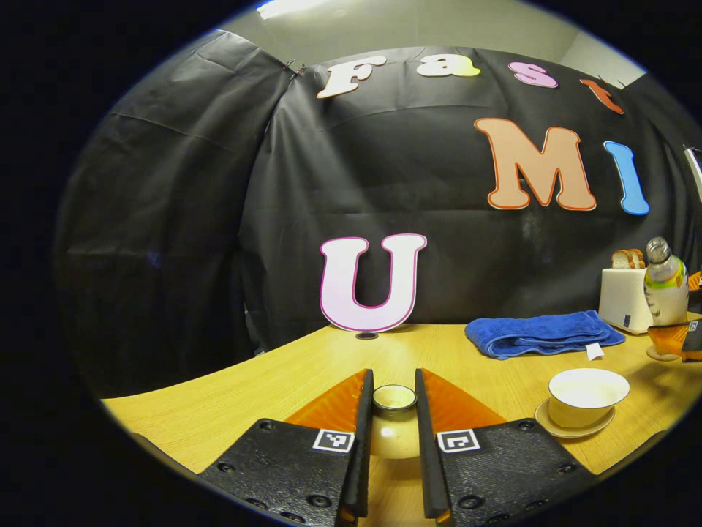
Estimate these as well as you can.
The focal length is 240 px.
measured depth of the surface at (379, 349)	18 inches
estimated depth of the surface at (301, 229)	28 inches
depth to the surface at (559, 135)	16 inches
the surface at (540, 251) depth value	18 inches
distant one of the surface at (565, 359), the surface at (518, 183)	the surface at (518, 183)
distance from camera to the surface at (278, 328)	27 inches
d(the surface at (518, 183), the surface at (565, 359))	20 inches
